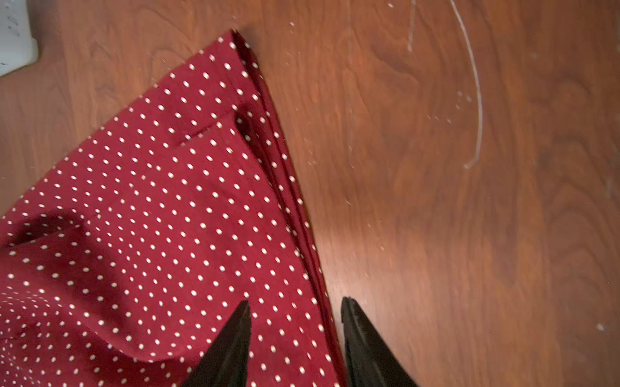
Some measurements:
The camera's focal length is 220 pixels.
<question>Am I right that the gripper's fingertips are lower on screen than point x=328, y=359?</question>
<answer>No</answer>
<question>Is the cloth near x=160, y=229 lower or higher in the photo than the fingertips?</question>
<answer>Higher</answer>
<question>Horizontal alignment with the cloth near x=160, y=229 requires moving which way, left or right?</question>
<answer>Left</answer>
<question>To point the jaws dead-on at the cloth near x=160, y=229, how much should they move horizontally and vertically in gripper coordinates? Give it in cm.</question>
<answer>Left 12.4 centimetres / down 2.1 centimetres</answer>
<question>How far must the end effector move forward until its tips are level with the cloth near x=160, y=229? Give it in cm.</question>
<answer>8.9 centimetres</answer>
